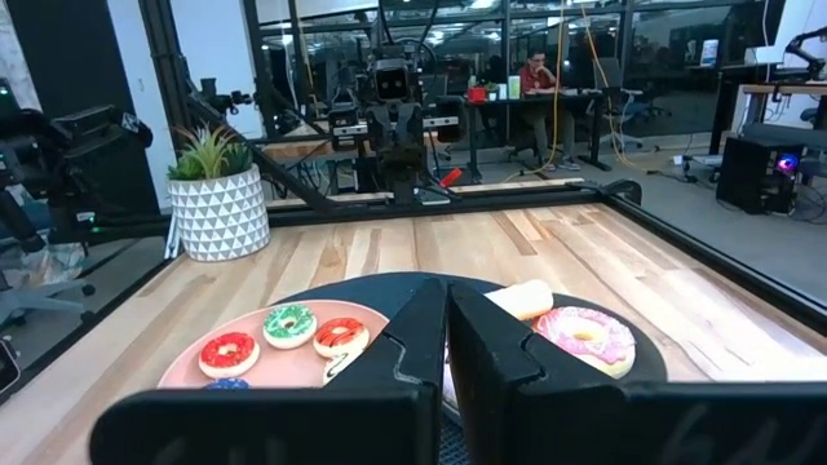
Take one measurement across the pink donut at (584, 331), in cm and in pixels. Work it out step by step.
Real size ~ 7.4 cm
Opposite edges: (549, 312), (633, 358)
Size in the image = sqrt((633 - 549)**2 + (358 - 312)**2) = 96 px
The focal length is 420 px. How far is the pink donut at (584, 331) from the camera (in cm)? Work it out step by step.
Distance from the camera = focal length * real size / size in the image = 420 * 7.4 / 96 = 32.4 cm
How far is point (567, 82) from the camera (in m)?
4.136
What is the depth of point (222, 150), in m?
0.612
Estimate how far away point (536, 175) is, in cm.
408.4
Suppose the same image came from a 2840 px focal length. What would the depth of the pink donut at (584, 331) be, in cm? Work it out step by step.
Distance from the camera = focal length * real size / size in the image = 2840 * 7.4 / 96 = 218.9 cm
